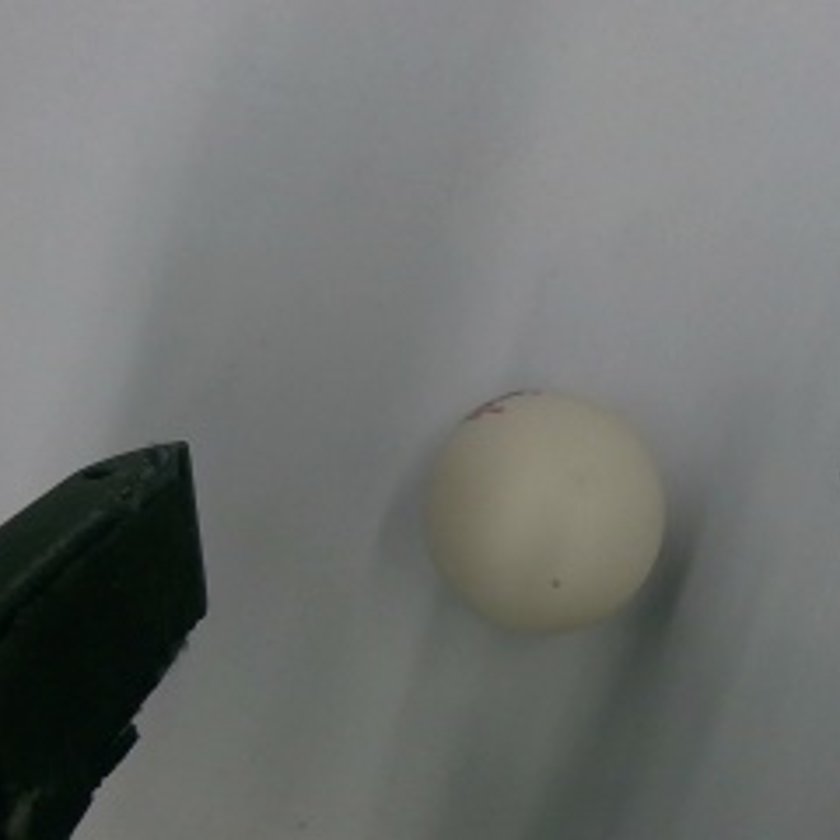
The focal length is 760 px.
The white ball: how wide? 1.5 in
